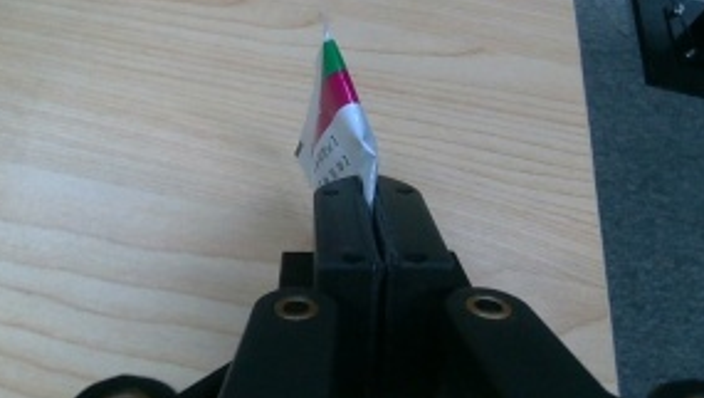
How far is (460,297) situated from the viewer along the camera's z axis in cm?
7.7

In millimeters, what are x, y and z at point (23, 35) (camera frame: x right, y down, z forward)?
(-119, -59, 185)

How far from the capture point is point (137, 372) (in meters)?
0.138

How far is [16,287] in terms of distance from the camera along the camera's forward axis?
142 millimetres

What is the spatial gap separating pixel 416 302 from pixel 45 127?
145mm

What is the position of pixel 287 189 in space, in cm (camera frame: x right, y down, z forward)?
(-2.1, -0.3, 17.4)

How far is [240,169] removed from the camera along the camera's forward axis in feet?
0.572

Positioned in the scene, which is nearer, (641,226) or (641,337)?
(641,337)

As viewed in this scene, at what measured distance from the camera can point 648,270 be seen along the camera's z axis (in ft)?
3.170

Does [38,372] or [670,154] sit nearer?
[38,372]

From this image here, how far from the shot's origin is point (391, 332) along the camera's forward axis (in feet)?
0.272

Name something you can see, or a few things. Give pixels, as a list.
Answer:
- small white sachet (337, 127)

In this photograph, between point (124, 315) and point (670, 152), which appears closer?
point (124, 315)

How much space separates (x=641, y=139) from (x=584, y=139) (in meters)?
1.036

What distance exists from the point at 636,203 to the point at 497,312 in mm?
1082

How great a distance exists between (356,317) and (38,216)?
0.119m

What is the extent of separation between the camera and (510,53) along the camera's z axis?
225 millimetres

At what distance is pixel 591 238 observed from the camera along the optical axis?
0.612 feet
